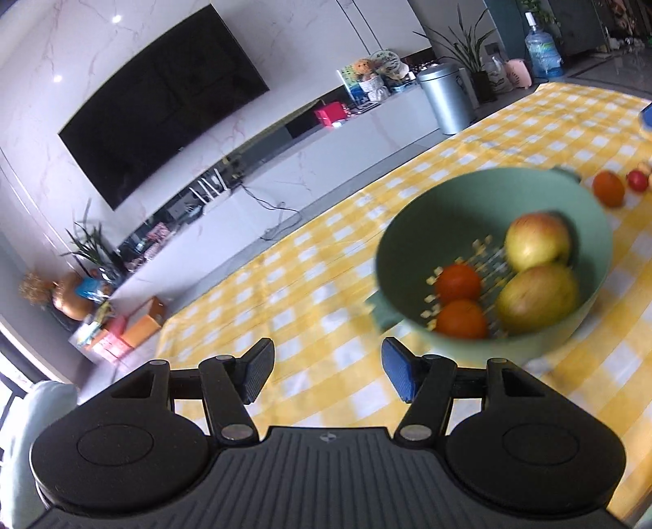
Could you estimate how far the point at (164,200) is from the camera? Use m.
It's about 1.7 metres away.
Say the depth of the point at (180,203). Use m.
About 1.8 metres from the camera.
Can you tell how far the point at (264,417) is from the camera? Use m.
Estimated at 0.3 metres.
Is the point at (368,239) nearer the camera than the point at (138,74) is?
Yep.
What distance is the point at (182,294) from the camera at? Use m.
I'd estimate 1.8 metres.
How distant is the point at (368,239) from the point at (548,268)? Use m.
Somewhere around 0.3 metres.
